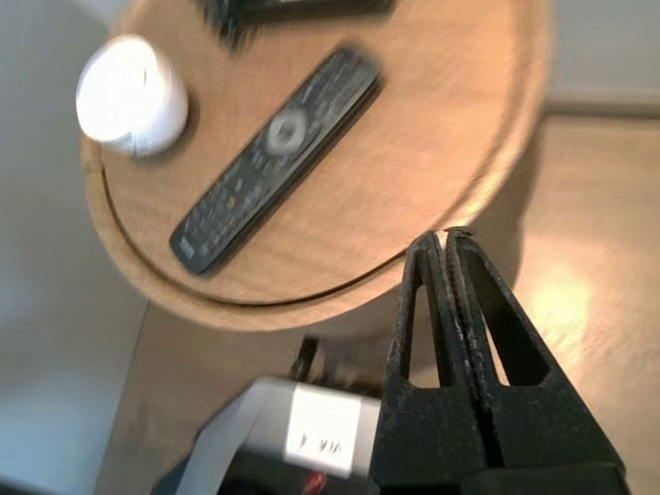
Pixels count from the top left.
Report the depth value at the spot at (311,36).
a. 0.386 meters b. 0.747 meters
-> a
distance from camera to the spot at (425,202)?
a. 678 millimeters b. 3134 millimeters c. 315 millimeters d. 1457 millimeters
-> c
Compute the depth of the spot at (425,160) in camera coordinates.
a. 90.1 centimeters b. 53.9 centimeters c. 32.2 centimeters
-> c
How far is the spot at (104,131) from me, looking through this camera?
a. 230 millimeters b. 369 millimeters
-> b
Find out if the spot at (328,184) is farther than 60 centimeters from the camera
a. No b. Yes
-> a
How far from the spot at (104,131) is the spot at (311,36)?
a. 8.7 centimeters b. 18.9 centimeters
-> b
